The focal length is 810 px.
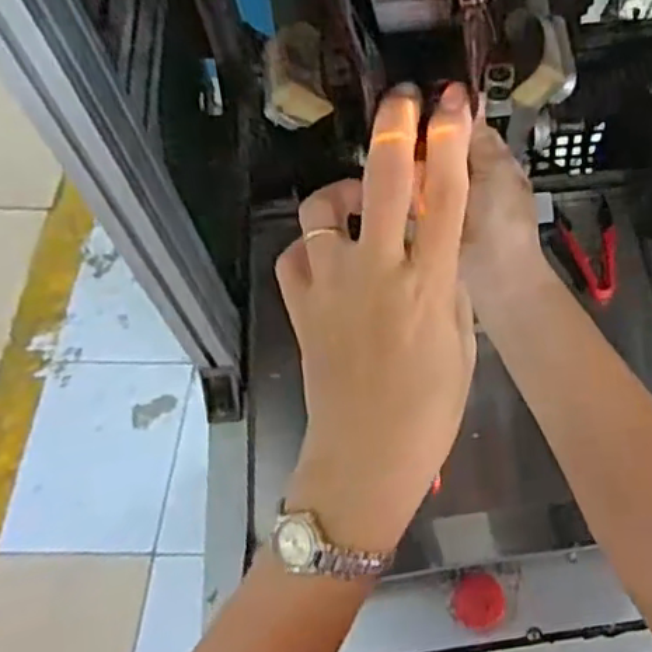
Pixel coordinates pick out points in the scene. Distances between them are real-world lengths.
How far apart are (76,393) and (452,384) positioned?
1.602 metres

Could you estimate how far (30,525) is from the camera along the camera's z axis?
169.4 centimetres

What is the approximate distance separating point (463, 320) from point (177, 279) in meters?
0.316

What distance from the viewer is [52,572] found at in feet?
5.431

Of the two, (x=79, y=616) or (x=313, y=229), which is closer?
(x=313, y=229)

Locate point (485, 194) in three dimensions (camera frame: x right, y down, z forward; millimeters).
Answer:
(97, -79, 477)

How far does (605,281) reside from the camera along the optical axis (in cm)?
72.6

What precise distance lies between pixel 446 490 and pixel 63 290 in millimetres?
1126

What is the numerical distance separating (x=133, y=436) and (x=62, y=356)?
244mm

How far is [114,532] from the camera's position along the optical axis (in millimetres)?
1668

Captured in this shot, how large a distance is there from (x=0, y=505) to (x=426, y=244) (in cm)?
158.5

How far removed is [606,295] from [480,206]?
305mm

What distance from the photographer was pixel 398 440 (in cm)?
32.8

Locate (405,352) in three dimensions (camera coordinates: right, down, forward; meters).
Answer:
(0.034, 0.011, 0.323)

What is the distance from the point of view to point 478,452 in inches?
38.59

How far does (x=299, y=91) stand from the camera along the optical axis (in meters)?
0.465

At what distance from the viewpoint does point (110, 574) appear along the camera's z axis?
1.649m

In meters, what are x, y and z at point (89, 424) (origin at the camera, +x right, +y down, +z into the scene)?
(-0.453, 0.200, 1.796)

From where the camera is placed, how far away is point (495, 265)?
1.558 ft
